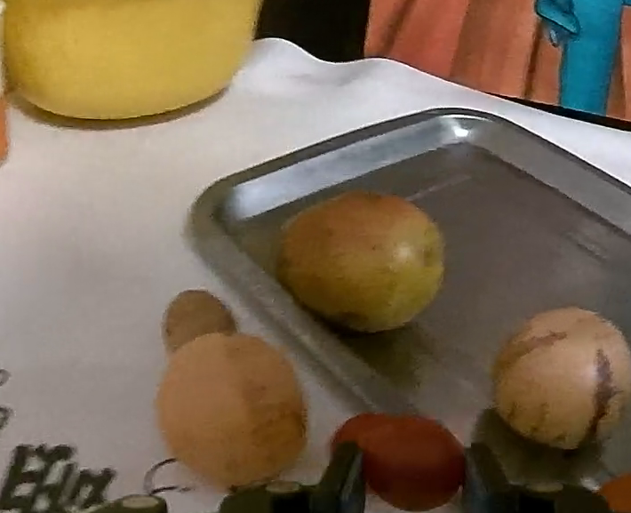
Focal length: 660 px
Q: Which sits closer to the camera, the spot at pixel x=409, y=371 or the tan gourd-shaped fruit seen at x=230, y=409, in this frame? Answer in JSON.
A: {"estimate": "tan gourd-shaped fruit seen at x=230, y=409"}
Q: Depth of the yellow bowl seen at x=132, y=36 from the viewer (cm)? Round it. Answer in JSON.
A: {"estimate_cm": 34}
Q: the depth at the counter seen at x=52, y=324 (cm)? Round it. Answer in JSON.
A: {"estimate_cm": 25}
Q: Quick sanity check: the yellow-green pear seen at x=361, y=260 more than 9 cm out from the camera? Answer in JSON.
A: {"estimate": true}
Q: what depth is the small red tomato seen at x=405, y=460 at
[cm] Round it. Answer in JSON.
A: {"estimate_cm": 14}
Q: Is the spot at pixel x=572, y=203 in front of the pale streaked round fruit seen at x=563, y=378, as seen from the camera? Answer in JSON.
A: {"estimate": false}
